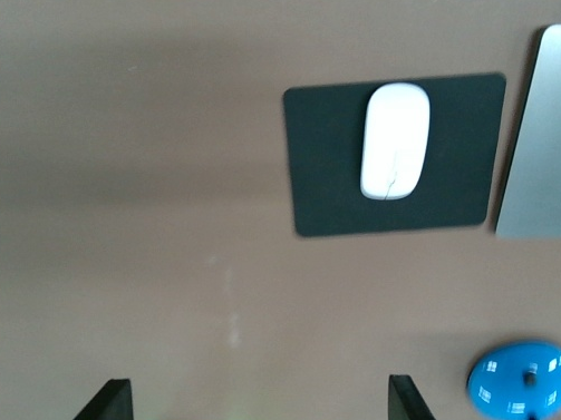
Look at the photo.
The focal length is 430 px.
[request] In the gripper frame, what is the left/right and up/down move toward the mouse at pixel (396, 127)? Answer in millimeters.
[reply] Shift 109 millimeters right and 128 millimeters up.
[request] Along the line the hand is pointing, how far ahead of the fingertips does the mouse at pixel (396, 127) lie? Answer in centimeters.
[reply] Roughly 25.2 centimeters.
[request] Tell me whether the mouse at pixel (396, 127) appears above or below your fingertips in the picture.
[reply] In the picture, the mouse at pixel (396, 127) is above the fingertips.
